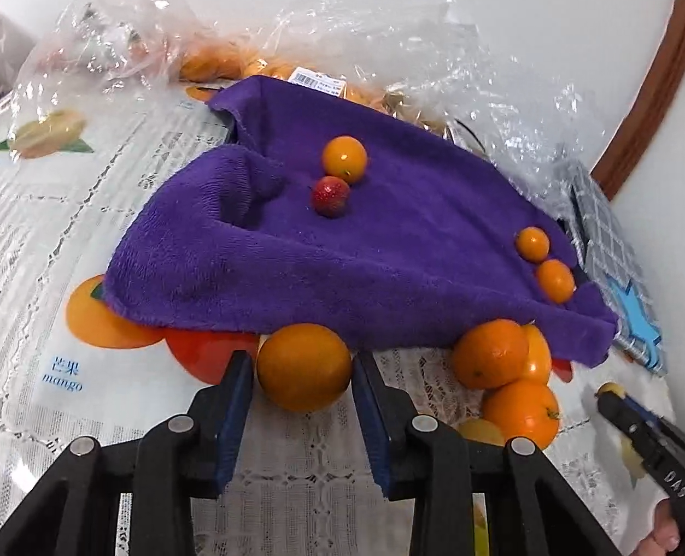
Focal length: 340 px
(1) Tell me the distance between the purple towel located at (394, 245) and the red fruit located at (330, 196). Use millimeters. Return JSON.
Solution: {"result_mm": 51}
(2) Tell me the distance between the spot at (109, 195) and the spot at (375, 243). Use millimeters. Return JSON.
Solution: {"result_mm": 158}
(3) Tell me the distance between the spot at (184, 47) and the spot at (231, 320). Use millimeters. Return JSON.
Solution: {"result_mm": 274}
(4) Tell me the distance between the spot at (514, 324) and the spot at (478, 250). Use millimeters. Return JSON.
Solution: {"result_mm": 111}
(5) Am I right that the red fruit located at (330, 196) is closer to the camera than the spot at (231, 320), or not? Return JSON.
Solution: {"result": false}
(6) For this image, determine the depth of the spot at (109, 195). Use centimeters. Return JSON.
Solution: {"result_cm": 14.8}
